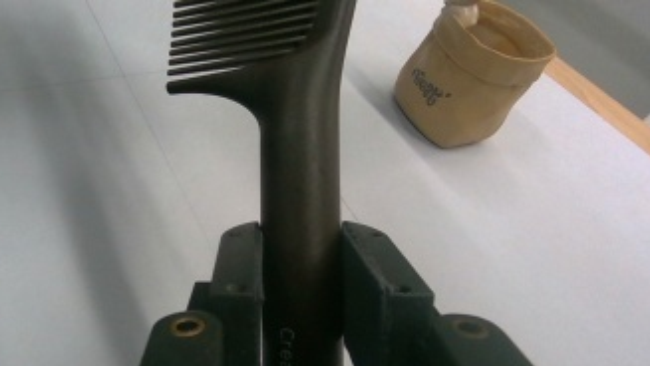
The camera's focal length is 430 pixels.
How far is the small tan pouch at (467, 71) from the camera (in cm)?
28.9
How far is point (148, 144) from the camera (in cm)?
27.2
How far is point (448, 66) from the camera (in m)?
0.29
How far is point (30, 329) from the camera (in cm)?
19.3
